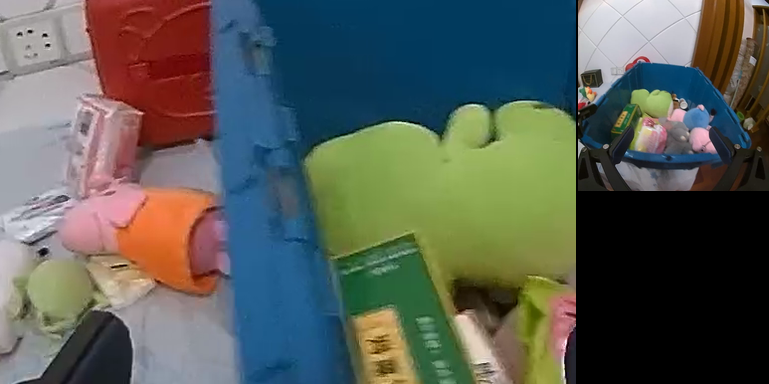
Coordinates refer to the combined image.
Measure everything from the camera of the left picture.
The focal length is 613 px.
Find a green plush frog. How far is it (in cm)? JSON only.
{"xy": [476, 178], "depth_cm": 37.8}
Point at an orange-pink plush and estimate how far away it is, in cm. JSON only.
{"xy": [148, 233], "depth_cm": 54.5}
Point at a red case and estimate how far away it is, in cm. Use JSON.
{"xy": [148, 49], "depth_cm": 69.3}
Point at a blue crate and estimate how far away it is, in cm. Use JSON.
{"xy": [427, 39], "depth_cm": 63.3}
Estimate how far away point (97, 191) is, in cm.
64.3
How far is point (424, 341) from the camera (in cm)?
28.0
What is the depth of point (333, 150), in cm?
39.6
